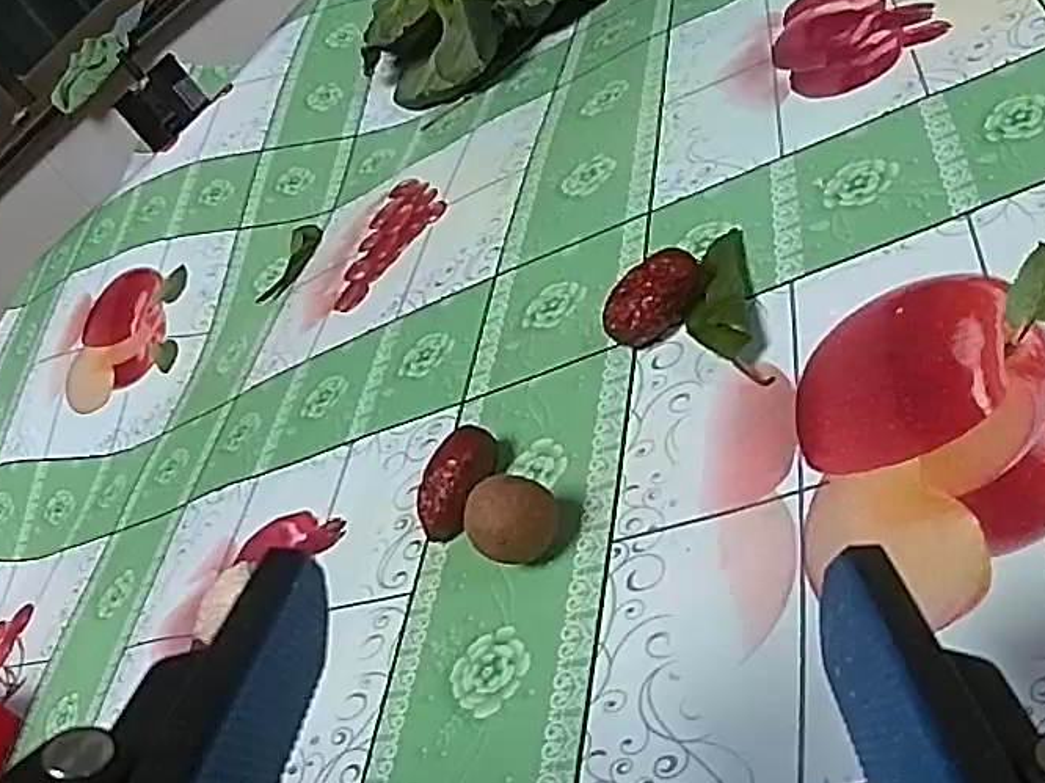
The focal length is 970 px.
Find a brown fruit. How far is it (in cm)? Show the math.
Location: (513, 518)
Opposite edges: (463, 518), (559, 518)
Span in the image = 559 - 463 = 96 px
True span ≈ 2.2 cm
Distance from the camera = focal length * true span / span in the image = 970 * 2.2 / 96 = 22.2 cm
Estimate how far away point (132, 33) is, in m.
1.420
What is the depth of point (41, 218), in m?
1.660
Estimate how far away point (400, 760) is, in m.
0.203
